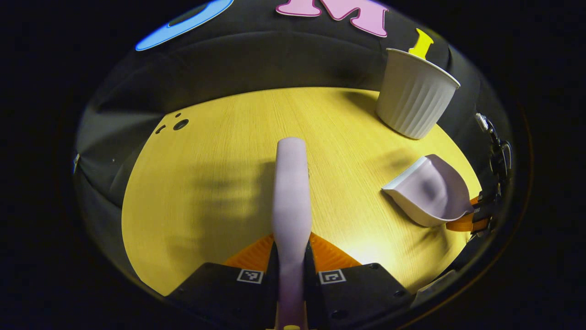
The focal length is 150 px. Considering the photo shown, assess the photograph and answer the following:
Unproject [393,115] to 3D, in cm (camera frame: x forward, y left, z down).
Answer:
(25.9, -23.3, -14.0)

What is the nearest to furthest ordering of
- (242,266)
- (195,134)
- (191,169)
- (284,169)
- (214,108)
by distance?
(242,266) → (284,169) → (191,169) → (195,134) → (214,108)

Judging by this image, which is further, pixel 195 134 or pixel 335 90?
pixel 335 90

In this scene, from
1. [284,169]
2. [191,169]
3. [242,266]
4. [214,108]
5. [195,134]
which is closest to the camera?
[242,266]

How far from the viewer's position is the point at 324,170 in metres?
0.215

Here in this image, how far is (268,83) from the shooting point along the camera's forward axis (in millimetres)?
361

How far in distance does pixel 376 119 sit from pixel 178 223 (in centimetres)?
47.5

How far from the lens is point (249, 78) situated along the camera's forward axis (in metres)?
0.327

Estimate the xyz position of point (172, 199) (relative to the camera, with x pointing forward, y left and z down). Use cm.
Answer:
(18.2, 20.2, 5.9)

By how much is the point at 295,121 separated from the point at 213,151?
177 mm

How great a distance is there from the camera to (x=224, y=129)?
279mm

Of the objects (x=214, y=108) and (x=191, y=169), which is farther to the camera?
(x=214, y=108)

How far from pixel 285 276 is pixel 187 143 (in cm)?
32.6

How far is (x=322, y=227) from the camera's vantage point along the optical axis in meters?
0.164

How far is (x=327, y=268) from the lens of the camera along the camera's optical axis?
77 mm

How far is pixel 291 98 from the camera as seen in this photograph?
351mm

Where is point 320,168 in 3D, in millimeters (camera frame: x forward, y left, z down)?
(216, -42, 0)

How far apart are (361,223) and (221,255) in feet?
0.614

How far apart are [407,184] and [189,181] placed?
370 mm

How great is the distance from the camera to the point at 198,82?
281 mm

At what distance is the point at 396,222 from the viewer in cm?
16.1

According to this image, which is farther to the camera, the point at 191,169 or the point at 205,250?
the point at 191,169

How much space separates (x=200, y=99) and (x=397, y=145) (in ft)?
1.837
